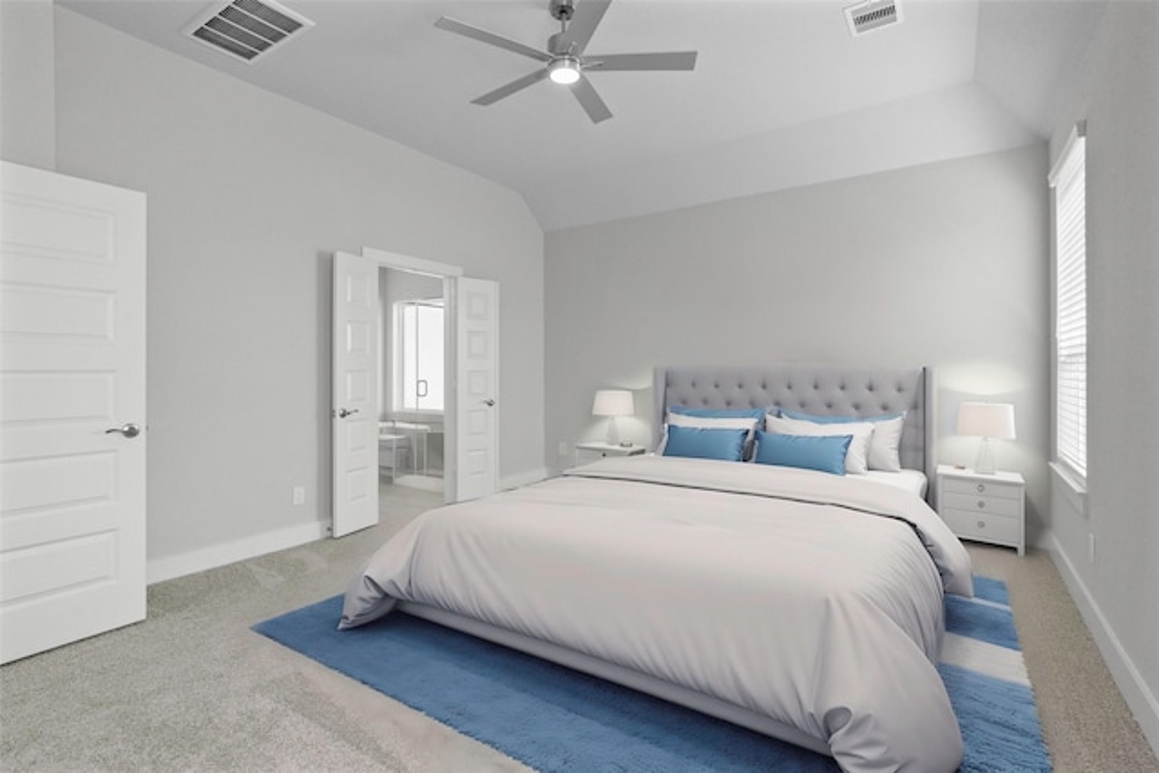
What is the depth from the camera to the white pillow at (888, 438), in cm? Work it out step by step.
Edge pixels: (888, 414), (884, 471)
Real size parallel to the image plane ≈ 37.2 cm
Size in the image = √((888 − 884)² + (471 − 414)²) = 57 px
Focal length ≈ 590 px
Depth = focal length × real size / size in the image = 590 × 37.2 / 57 = 385.1 cm
